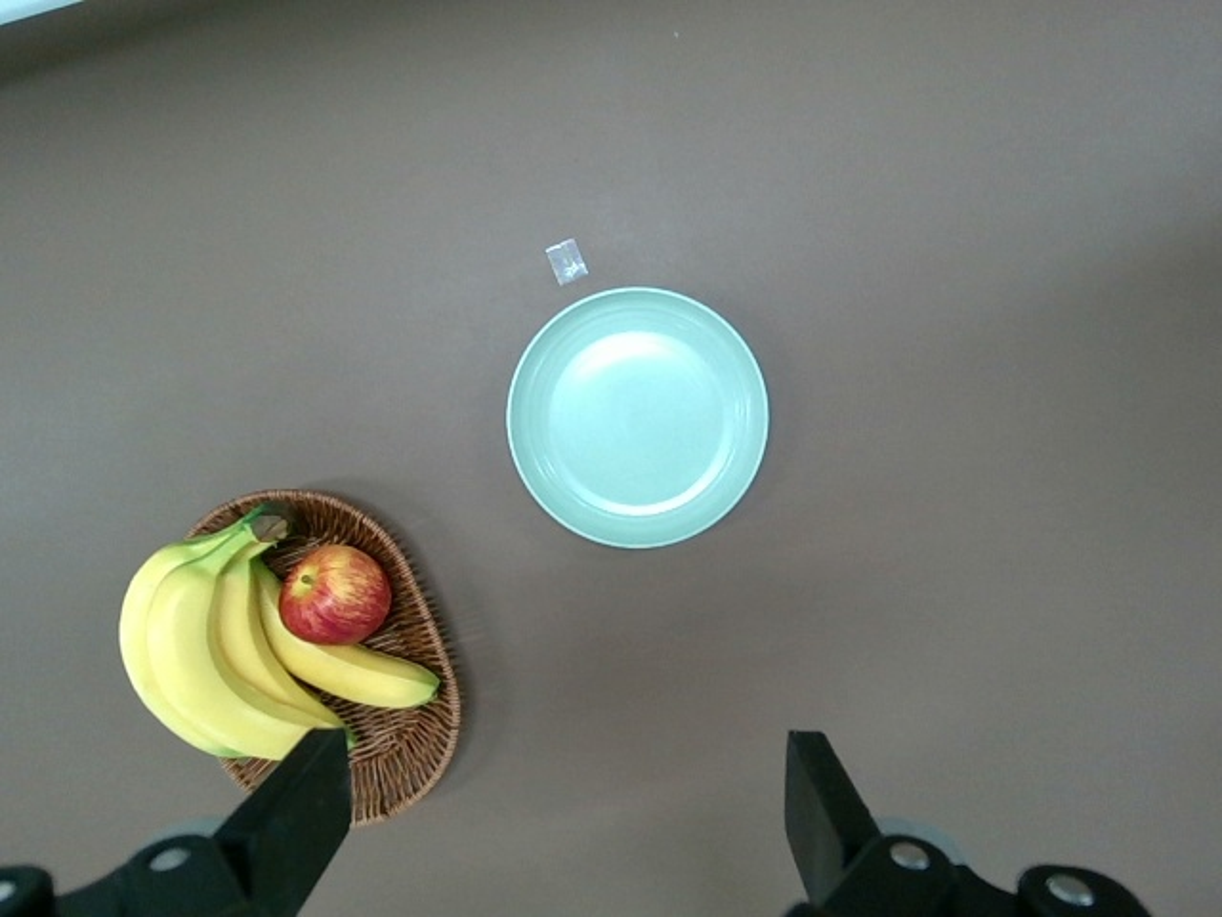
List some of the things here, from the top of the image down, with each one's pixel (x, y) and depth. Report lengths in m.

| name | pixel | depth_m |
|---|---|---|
| clear plastic piece | [566, 258] | 0.572 |
| turquoise plate | [636, 417] | 0.581 |
| red apple | [337, 595] | 0.530 |
| yellow banana | [136, 602] | 0.498 |
| yellow banana | [245, 644] | 0.528 |
| yellow banana | [189, 665] | 0.494 |
| yellow banana | [365, 675] | 0.560 |
| brown wicker basket | [396, 757] | 0.602 |

